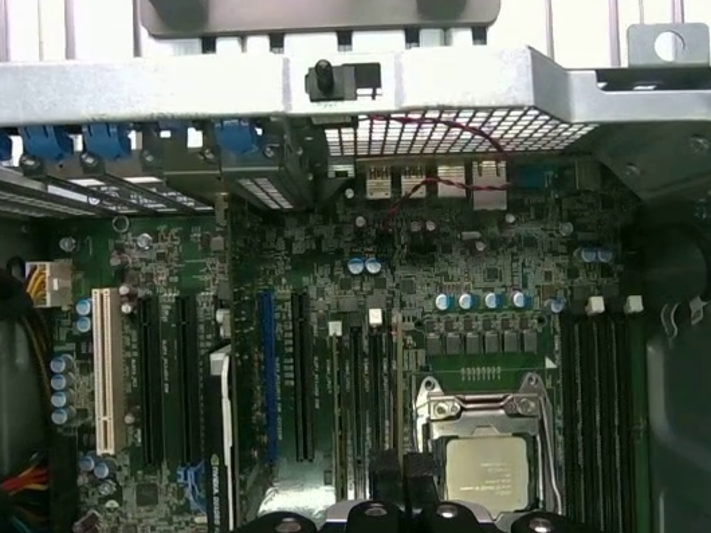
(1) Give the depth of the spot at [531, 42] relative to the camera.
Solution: 0.310 m.
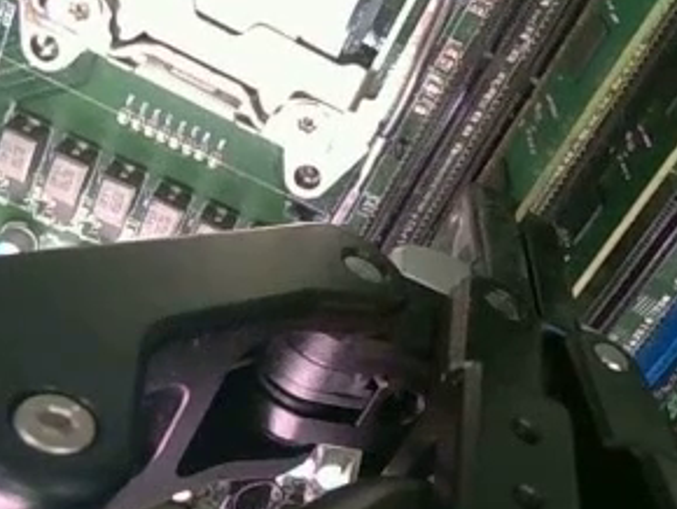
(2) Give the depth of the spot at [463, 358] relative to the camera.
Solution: 0.106 m.
